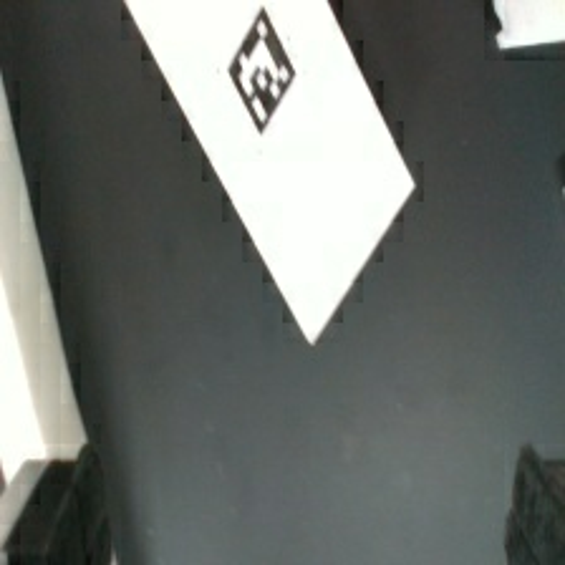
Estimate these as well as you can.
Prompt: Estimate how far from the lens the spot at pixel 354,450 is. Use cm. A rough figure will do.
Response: 22 cm.

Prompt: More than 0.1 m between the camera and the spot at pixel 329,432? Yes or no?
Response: Yes.

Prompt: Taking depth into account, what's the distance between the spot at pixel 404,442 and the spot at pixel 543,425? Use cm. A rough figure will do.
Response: 7 cm.

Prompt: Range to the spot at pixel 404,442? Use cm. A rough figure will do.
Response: 21 cm.

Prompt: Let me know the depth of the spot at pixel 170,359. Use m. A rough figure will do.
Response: 0.21 m.

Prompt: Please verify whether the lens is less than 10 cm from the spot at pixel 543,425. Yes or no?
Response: No.

